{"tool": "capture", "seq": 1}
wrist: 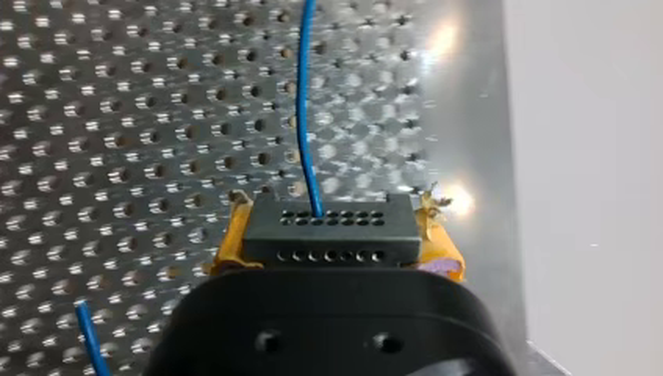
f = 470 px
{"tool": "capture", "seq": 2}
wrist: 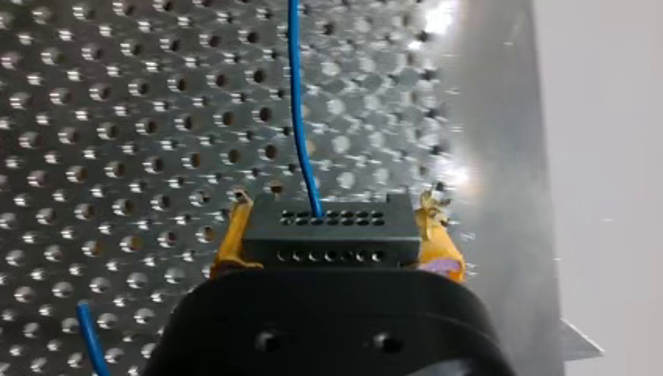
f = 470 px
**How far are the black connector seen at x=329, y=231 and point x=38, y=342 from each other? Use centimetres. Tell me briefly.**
Around 22.4 cm, point to point.

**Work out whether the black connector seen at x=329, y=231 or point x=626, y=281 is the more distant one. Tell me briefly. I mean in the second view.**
Point x=626, y=281 is more distant.

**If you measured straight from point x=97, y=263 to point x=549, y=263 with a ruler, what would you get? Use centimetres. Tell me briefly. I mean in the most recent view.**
About 24.9 cm, straight-line.

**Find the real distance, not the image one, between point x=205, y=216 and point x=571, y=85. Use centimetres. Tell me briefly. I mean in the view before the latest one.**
Just about 23.7 cm.

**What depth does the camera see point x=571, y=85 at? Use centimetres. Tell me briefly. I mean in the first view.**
Depth: 29.1 cm.

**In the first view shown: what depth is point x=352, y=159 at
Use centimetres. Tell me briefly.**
Estimated at 27.9 cm.

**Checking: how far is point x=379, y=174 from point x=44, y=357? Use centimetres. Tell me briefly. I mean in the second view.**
Close to 20.8 cm.

